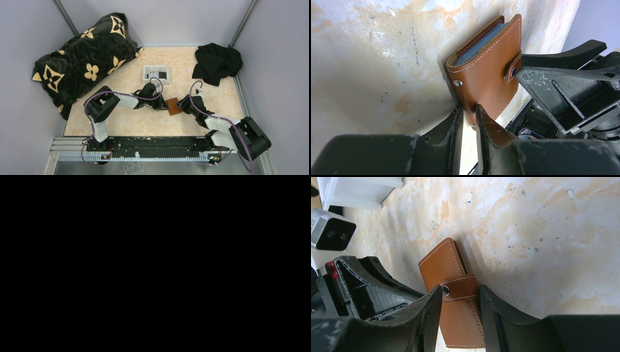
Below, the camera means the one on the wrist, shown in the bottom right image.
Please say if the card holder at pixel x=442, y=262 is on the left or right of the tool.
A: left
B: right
A: left
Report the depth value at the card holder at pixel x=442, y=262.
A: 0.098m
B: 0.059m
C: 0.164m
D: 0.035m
C: 0.164m
